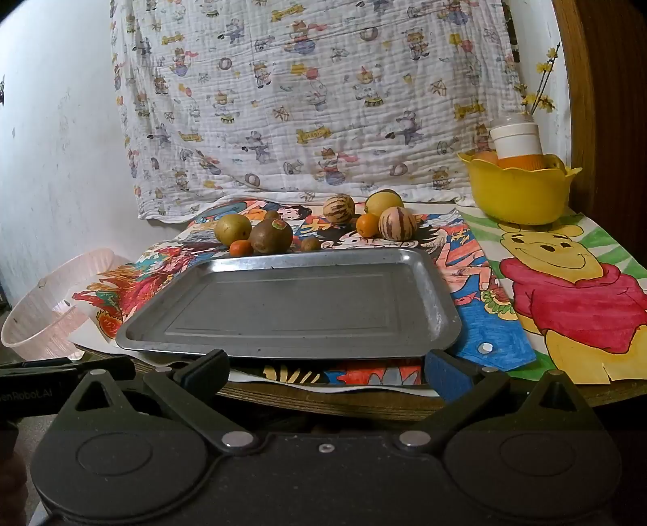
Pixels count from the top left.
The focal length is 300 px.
[request] Measure the rectangular grey metal tray @ [291, 307] to the small orange citrus @ [241, 248], straight line. Report lengths in millimetres. Number only.
[reply] 155
[request] Okay, how far behind the low wooden table @ [323, 400] does the small brown fruit @ [310, 243] sit, in millimetres? Number only.
[reply] 199
[request] Estimate the distance between the camera and the small orange citrus @ [241, 248]. Report lengths in millimetres. Number only.
[reply] 402
[request] Tell me which of the rectangular grey metal tray @ [291, 307] and the large green-yellow round fruit @ [232, 229] sits nearer to the lens.
[reply] rectangular grey metal tray
[request] Estimate how far from the lens the sticker @ [278, 225] is. Report lengths in millimetres. Number only.
[reply] 393
